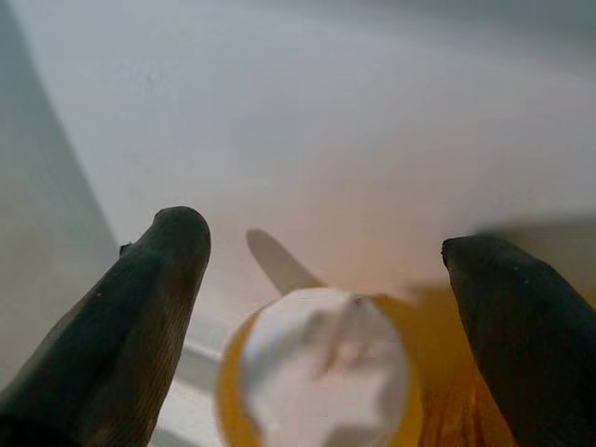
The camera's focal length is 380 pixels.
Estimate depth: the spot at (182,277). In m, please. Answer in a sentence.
The camera is separated from the spot at (182,277) by 0.077 m.

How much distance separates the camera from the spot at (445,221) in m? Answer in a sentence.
The z-distance from the camera to the spot at (445,221) is 0.098 m.

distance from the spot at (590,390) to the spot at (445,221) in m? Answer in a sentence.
The 3D distance between the spot at (590,390) and the spot at (445,221) comes to 0.050 m.

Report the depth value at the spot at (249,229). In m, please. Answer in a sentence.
The spot at (249,229) has a depth from the camera of 0.132 m.

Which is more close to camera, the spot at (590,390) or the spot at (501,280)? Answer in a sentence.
Of the spot at (590,390) and the spot at (501,280), the lower depth value goes to the spot at (590,390).

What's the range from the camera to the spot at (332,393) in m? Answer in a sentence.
The photo places the spot at (332,393) at a depth of 0.089 m.

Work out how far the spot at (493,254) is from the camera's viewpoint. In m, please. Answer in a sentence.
Along the camera's viewing axis, the spot at (493,254) is 0.082 m out.

